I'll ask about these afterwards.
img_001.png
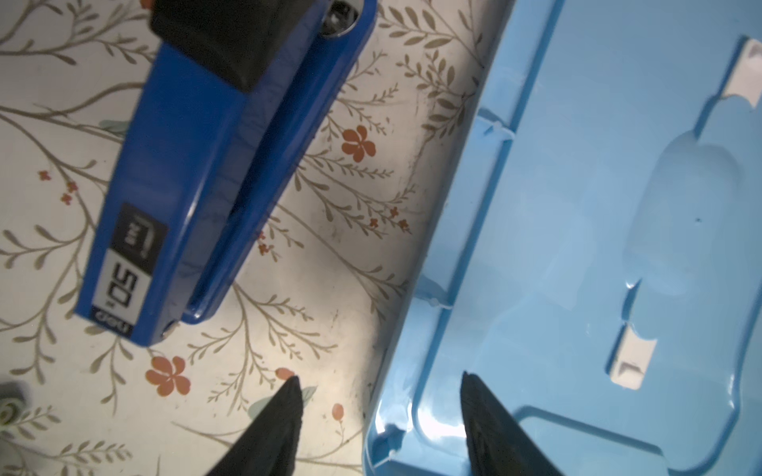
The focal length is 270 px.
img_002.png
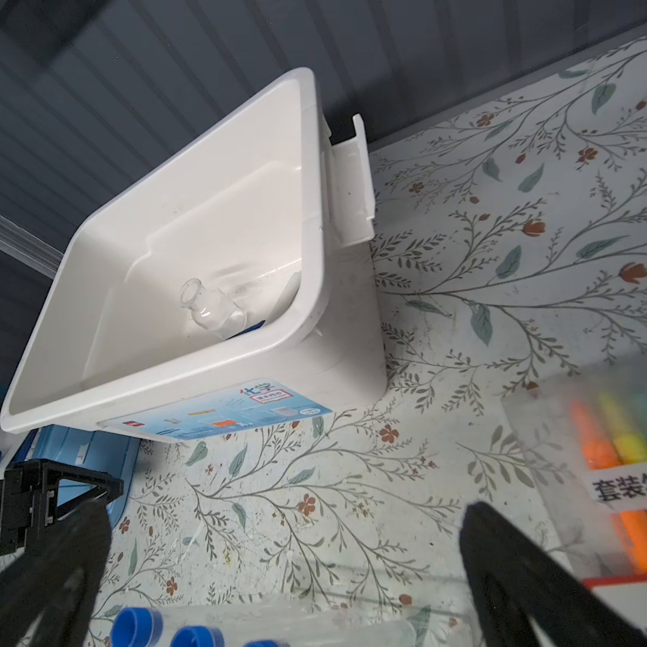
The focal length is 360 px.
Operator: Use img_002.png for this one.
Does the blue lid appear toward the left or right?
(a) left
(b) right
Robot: (a) left
